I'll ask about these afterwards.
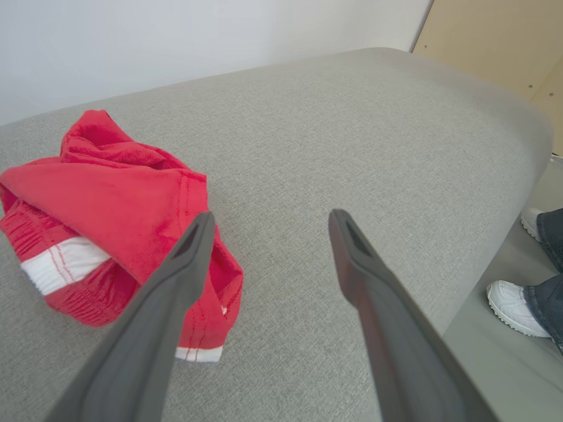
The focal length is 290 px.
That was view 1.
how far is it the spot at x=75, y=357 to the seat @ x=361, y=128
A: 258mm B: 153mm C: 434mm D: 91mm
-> C
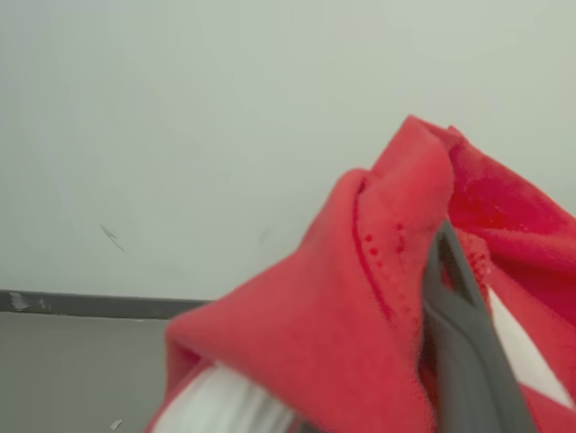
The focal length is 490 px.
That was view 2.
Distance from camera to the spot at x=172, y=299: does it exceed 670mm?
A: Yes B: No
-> A
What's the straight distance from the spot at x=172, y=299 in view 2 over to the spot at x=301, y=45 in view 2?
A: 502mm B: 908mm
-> A
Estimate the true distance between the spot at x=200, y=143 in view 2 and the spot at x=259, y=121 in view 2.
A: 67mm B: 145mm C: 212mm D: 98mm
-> D
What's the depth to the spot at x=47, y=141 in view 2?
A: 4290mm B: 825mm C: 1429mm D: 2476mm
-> B
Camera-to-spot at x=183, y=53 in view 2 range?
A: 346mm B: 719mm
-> B
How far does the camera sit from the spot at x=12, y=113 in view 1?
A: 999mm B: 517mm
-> B
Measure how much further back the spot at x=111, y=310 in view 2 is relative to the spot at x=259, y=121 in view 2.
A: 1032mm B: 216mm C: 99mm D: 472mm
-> B
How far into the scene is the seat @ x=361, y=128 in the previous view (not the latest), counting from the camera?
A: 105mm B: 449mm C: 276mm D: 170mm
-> B
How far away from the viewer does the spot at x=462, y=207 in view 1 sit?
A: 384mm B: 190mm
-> A
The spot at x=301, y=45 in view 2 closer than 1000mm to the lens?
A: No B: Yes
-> B
